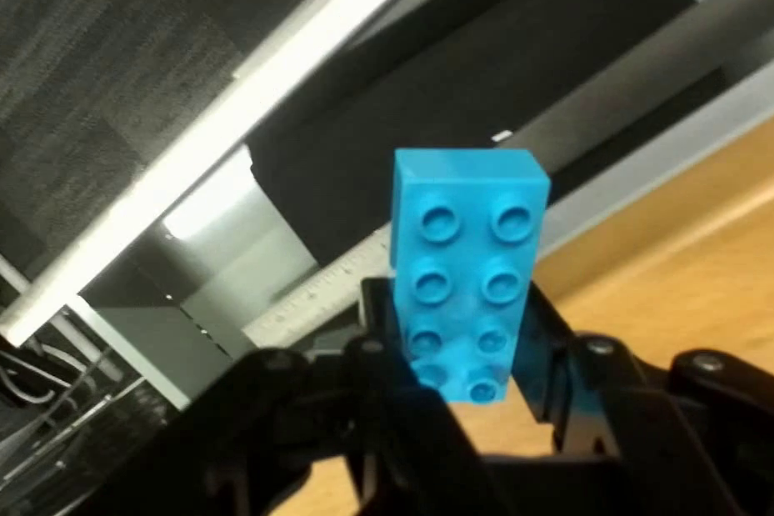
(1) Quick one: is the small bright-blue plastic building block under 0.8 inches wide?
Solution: No
